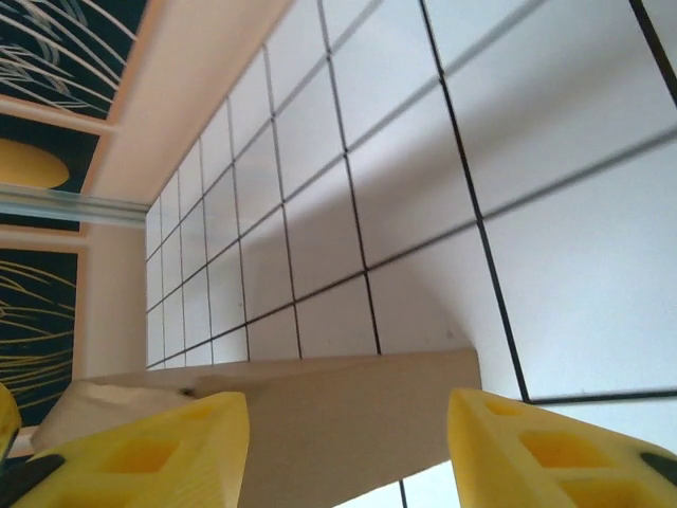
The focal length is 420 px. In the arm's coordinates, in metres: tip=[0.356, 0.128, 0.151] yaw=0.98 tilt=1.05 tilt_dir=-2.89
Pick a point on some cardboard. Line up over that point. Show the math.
Cardboard: at (344, 428)
Spot straight below the gripper: (615, 364)
Offset right in the picture ≈ -0.071 m
Offset up in the picture ≈ -0.023 m
Picture right, in the arm's axes = (cos(yaw), sin(yaw)) = (cos(0.98), sin(0.98)) = (0.557, 0.830)
Picture up, in the arm's axes = (-sin(yaw), cos(yaw)) = (-0.830, 0.557)
Move = offset right × picture right + offset up × picture up = -0.071 × (0.557, 0.830) + (-0.023) × (-0.830, 0.557) = (-0.020, -0.072) m
New position = tip + move = (0.356, 0.128) + (-0.020, -0.072) = (0.336, 0.056) m
Length of the move = √((-0.020)² + (-0.072)²) = 0.075 m
Already lined up (within 0.02 m)? 0.075 ≥ 0.02, so no
